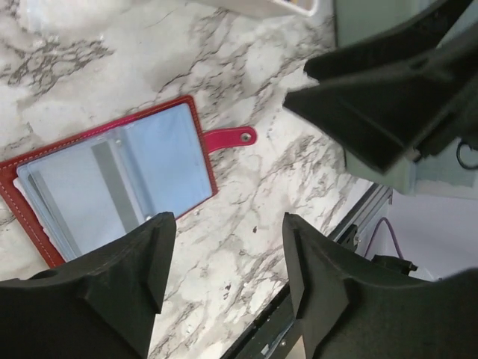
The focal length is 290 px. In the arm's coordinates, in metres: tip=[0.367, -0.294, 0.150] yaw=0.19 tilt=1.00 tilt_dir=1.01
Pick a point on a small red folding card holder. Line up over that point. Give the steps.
Small red folding card holder: pixel (214, 140)
Where the gripper would land: (122, 185)
Offset right in the picture ~ 0.100 m
Offset up in the picture ~ 0.030 m
Picture right, in the arm's axes = (cos(yaw), sin(yaw)) = (cos(0.19), sin(0.19)) = (0.982, 0.189)
Picture up, in the arm's axes = (-sin(yaw), cos(yaw)) = (-0.189, 0.982)
Move = offset right * picture right + offset up * picture up = 0.100 * (0.982, 0.189) + 0.030 * (-0.189, 0.982) = (0.093, 0.048) m
Target = tip + move = (0.367, -0.294) + (0.093, 0.048) = (0.460, -0.246) m
Distance to move = sqrt(0.093**2 + 0.048**2) = 0.105 m
Lined up before the move (within 0.02 m)? 0.105 >= 0.02, so no
